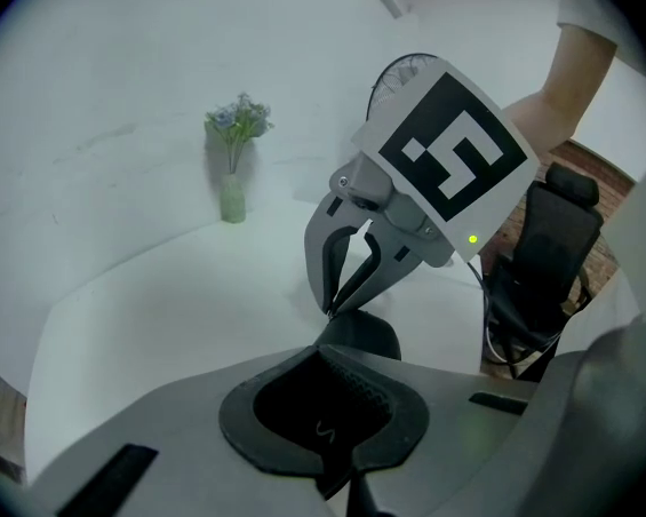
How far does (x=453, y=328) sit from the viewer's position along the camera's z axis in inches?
7.07

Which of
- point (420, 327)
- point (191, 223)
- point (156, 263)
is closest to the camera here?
point (420, 327)

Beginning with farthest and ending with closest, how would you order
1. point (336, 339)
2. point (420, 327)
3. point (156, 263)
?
point (156, 263)
point (420, 327)
point (336, 339)

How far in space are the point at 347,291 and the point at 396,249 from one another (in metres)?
0.058

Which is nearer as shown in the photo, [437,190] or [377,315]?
[437,190]

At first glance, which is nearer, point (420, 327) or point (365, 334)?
point (365, 334)

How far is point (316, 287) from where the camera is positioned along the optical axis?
0.531 feet

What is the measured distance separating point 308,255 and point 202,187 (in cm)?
41.2

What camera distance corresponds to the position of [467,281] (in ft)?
0.823

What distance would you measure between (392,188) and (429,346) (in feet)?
0.569

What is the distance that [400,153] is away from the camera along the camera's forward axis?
3.00 inches

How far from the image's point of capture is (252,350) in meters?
0.158

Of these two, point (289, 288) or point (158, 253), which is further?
point (158, 253)

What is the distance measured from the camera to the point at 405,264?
0.128 m

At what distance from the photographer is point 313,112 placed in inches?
21.26

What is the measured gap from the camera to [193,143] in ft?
1.021

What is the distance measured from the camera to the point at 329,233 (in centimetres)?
13.9

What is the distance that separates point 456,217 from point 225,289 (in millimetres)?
268

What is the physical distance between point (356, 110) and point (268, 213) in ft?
2.382

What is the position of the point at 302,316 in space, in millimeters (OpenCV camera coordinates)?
(-24, 69, 199)

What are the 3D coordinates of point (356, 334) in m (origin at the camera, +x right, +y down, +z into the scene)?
(0.028, 0.062, 0.133)

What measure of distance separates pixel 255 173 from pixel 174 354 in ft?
1.640

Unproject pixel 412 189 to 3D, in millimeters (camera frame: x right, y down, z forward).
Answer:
(47, -36, 82)
